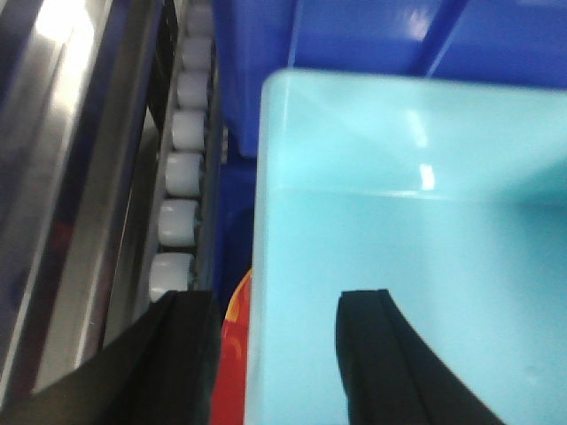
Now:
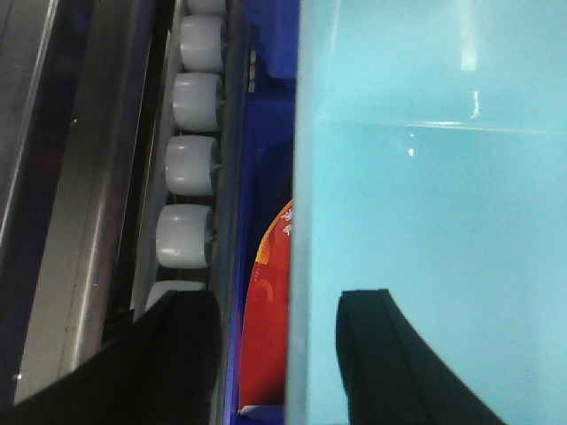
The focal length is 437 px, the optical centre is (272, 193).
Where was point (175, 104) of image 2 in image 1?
[167, 176]
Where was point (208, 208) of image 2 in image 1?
[191, 255]
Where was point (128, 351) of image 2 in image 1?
on the gripper
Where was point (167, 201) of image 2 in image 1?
[158, 251]
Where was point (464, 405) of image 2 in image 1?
on the gripper
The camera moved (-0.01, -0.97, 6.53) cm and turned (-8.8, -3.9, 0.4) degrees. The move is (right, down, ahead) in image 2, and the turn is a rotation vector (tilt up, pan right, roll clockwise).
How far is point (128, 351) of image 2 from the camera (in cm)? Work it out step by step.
Same point in image 1: it moves with the camera, so can't triangulate
Depth ≈ 8.5 cm
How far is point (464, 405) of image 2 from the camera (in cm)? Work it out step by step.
Same point in image 1: it moves with the camera, so can't triangulate
Depth ≈ 7.1 cm
